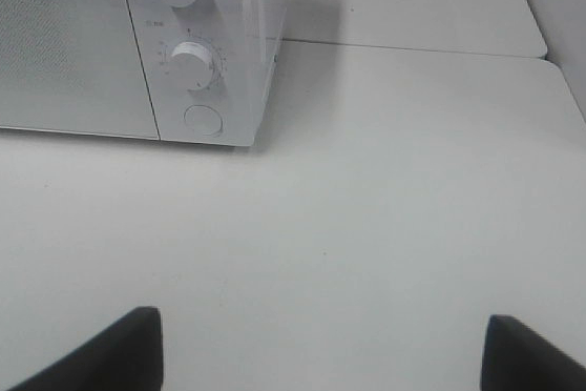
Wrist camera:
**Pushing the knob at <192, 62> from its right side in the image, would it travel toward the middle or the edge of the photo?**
the edge

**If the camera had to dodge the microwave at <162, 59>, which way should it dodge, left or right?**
right

